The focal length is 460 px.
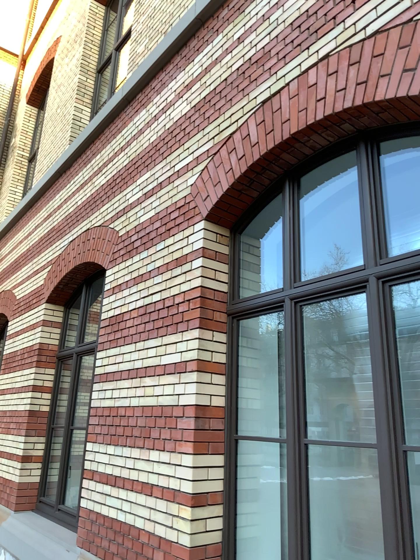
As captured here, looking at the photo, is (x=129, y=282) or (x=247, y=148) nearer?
(x=247, y=148)

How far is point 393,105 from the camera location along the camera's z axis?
7.28 ft

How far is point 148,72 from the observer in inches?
185

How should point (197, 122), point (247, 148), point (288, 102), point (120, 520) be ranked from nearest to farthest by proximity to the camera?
point (288, 102), point (247, 148), point (120, 520), point (197, 122)

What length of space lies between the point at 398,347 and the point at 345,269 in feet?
1.84

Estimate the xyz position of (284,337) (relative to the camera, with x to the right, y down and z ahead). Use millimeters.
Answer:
(440, 368, 2713)

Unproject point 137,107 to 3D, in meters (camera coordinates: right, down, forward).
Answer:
(-0.74, -1.72, 4.79)

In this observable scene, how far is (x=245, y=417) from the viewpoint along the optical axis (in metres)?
3.18

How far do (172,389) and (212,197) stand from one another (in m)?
1.34

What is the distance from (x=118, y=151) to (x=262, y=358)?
9.58 ft

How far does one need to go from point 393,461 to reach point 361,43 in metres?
2.07

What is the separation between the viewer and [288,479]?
2.45m

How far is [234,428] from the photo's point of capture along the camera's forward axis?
3061 mm

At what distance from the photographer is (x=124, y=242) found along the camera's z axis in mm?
4262

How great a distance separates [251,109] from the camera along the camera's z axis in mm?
3139

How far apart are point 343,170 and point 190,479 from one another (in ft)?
7.19

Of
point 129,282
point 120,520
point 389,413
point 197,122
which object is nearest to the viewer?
point 389,413

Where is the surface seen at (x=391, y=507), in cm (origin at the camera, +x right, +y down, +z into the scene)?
(79, 101, 201)

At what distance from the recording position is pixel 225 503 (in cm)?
283

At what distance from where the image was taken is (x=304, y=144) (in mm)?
2789

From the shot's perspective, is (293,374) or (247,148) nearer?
(293,374)

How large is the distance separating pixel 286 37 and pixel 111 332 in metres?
2.68

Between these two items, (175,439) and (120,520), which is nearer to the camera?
(175,439)
